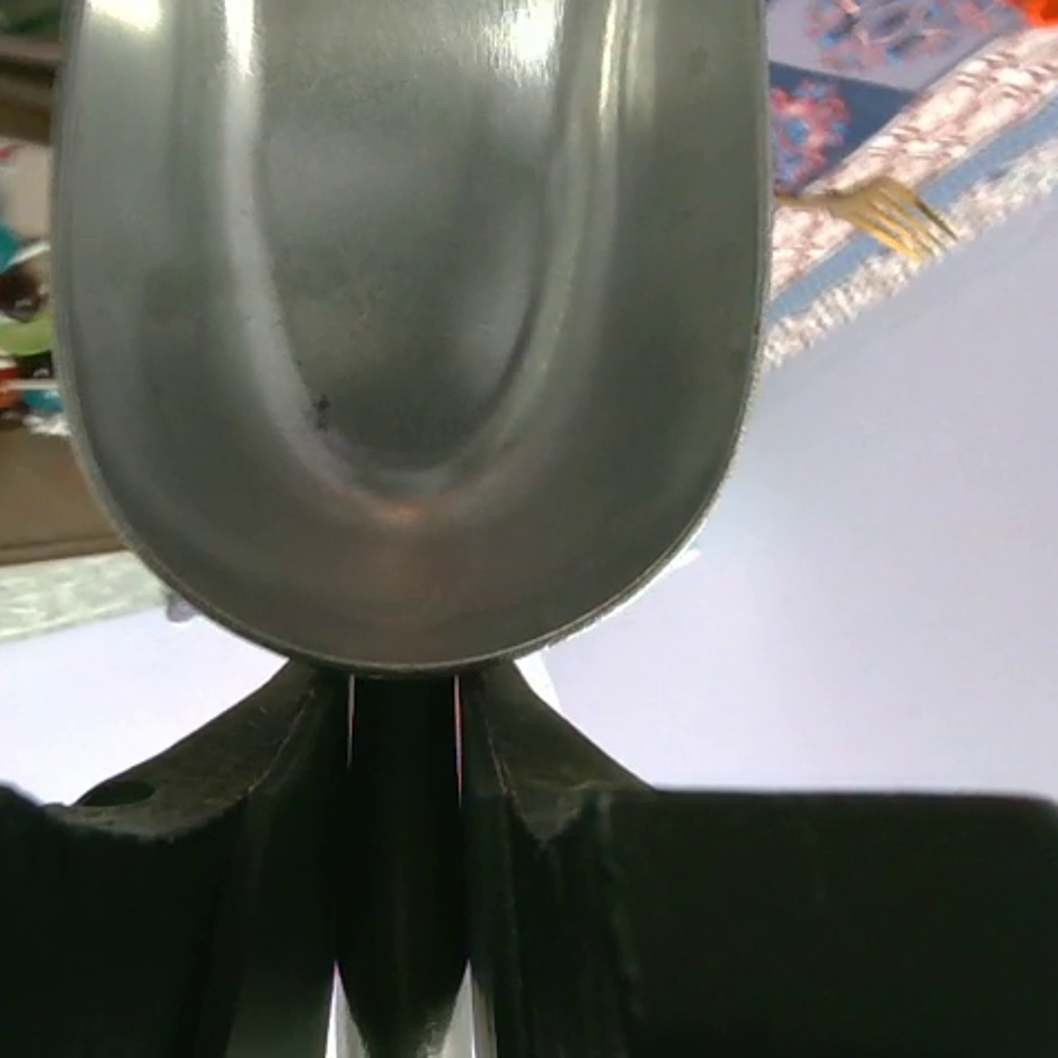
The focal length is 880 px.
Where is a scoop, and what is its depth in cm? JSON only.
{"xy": [410, 255], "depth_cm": 11.6}
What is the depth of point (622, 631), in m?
0.806
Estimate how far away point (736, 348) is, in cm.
10.5
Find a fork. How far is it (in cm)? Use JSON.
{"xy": [885, 210], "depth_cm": 40.9}
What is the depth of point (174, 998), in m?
0.051
